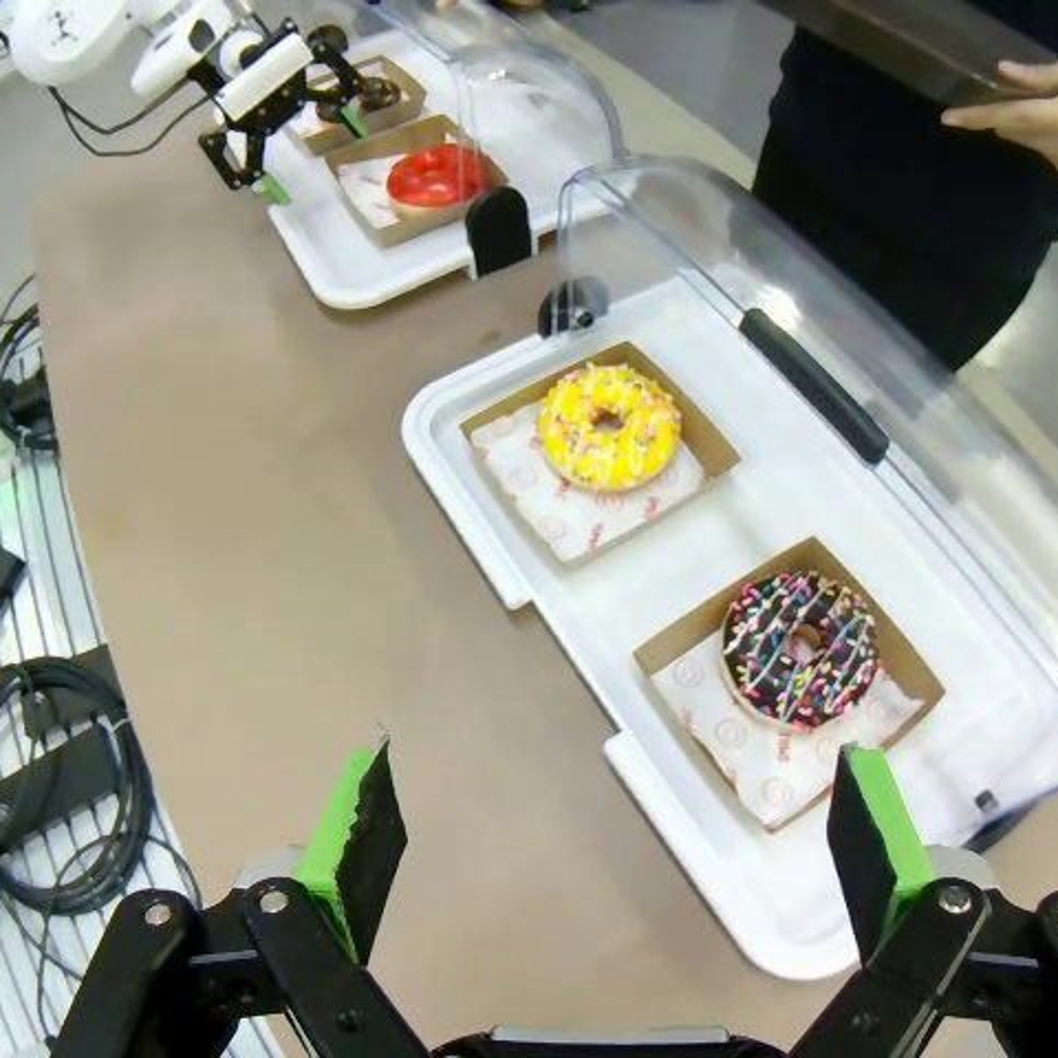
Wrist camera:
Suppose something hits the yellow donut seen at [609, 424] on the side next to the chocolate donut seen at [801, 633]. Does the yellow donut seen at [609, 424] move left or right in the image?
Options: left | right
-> left
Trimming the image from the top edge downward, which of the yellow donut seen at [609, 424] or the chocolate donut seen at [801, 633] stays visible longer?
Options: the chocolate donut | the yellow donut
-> the chocolate donut
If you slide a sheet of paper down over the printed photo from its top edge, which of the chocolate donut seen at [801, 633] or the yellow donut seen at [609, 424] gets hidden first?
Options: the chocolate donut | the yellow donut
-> the yellow donut
